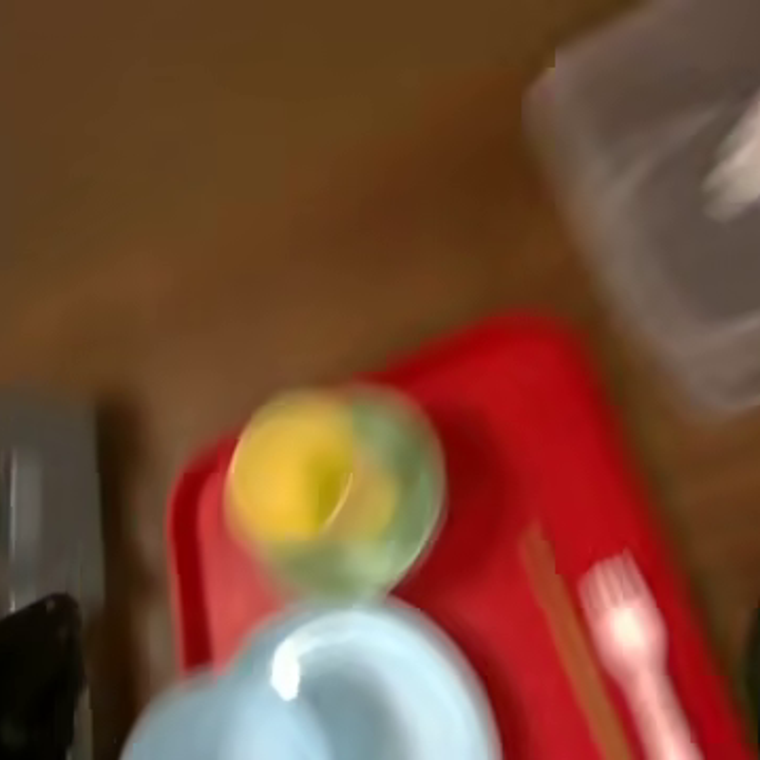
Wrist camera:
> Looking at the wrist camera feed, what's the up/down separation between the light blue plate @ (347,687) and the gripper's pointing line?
Down: 26.0 centimetres
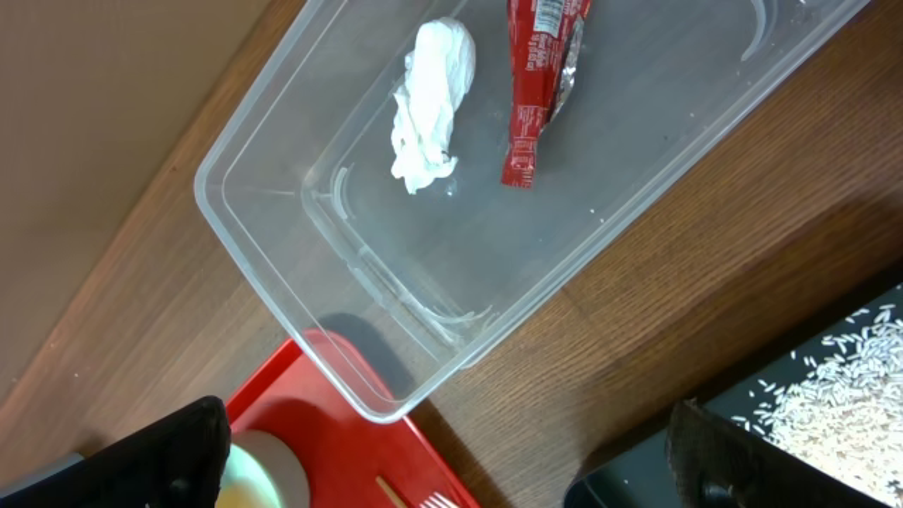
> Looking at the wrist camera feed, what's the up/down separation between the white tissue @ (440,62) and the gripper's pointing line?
Up: 6.1 centimetres
